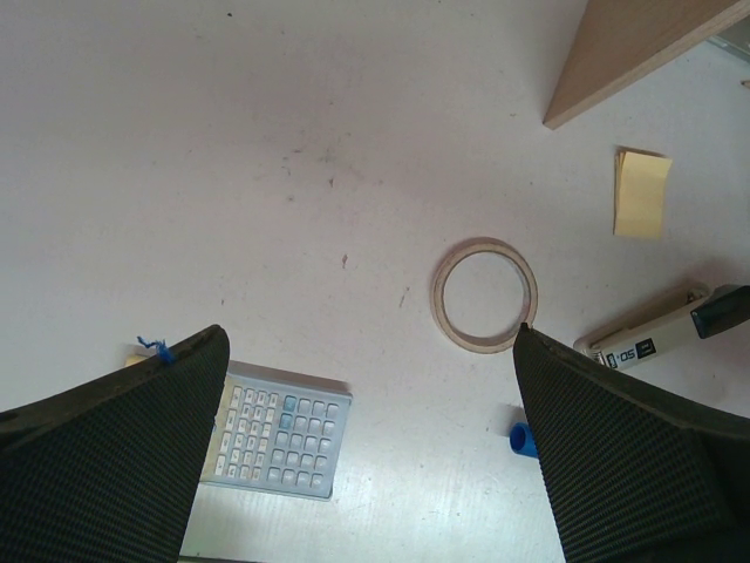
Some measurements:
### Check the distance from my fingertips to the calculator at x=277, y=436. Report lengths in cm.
22.1

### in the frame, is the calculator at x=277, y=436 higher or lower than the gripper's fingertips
lower

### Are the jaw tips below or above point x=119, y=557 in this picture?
above

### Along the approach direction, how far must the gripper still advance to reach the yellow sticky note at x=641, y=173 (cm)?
26.2

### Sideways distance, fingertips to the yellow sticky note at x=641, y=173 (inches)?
right: 9.7

